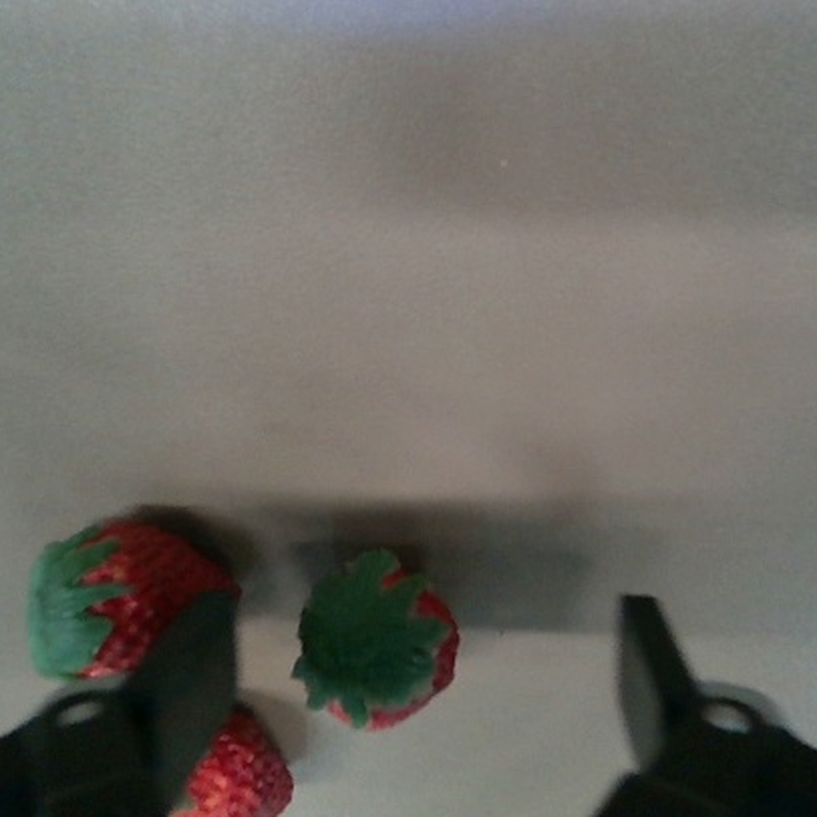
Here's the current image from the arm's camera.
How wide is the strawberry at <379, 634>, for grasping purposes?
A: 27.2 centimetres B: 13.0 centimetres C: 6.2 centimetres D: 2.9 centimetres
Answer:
D
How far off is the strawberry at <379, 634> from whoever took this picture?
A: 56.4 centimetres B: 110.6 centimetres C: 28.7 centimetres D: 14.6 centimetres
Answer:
D
